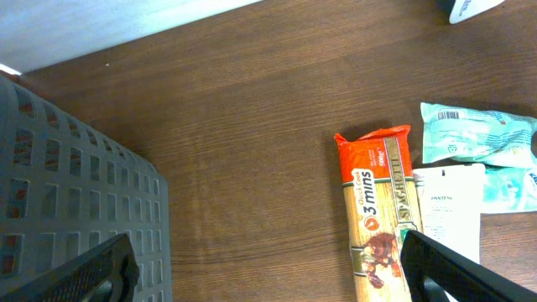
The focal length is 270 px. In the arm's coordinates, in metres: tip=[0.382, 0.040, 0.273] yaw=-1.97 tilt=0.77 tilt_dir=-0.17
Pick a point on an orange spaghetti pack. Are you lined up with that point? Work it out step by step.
Orange spaghetti pack: pixel (379, 188)
Spot straight below the gripper: (314, 236)
Offset right in the image ≈ 0.081 m
Offset up in the image ≈ 0.056 m
Image right, in the arm's axes = (cos(yaw), sin(yaw)) = (cos(-1.97), sin(-1.97)) = (-0.389, -0.921)
Image up, in the arm's axes = (-sin(yaw), cos(yaw)) = (0.921, -0.389)
Move = offset right × image right + offset up × image up = 0.081 × (-0.389, -0.921) + 0.056 × (0.921, -0.389) = (0.020, -0.096) m
New position = tip + move = (0.382, 0.040) + (0.020, -0.096) = (0.402, -0.056) m
Length of the move = √(0.020² + (-0.096)²) = 0.098 m
Lined up (within 0.02 m)? 0.098 ≥ 0.02, so no
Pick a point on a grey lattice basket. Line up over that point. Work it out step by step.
Grey lattice basket: pixel (85, 191)
Spot straight below the gripper: (314, 236)
Offset right in the image ≈ -0.183 m
Offset up in the image ≈ 0.037 m
Image right, in the arm's axes = (cos(yaw), sin(yaw)) = (cos(-1.97), sin(-1.97)) = (-0.389, -0.921)
Image up, in the arm's axes = (-sin(yaw), cos(yaw)) = (0.921, -0.389)
Move = offset right × image right + offset up × image up = -0.183 × (-0.389, -0.921) + 0.037 × (0.921, -0.389) = (0.105, 0.154) m
New position = tip + move = (0.382, 0.040) + (0.105, 0.154) = (0.487, 0.194) m
Length of the move = √(0.105² + 0.154²) = 0.186 m
Lined up already (within 0.02 m)? 0.186 ≥ 0.02, so no
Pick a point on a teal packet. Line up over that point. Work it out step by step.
Teal packet: pixel (468, 135)
Spot straight below the gripper: (314, 236)
Offset right in the image ≈ 0.189 m
Offset up in the image ≈ 0.116 m
Image right, in the arm's axes = (cos(yaw), sin(yaw)) = (cos(-1.97), sin(-1.97)) = (-0.389, -0.921)
Image up, in the arm's axes = (-sin(yaw), cos(yaw)) = (0.921, -0.389)
Move = offset right × image right + offset up × image up = 0.189 × (-0.389, -0.921) + 0.116 × (0.921, -0.389) = (0.033, -0.219) m
New position = tip + move = (0.382, 0.040) + (0.033, -0.219) = (0.415, -0.179) m
Length of the move = √(0.033² + (-0.219)²) = 0.221 m
Lined up already (within 0.02 m)? 0.221 ≥ 0.02, so no
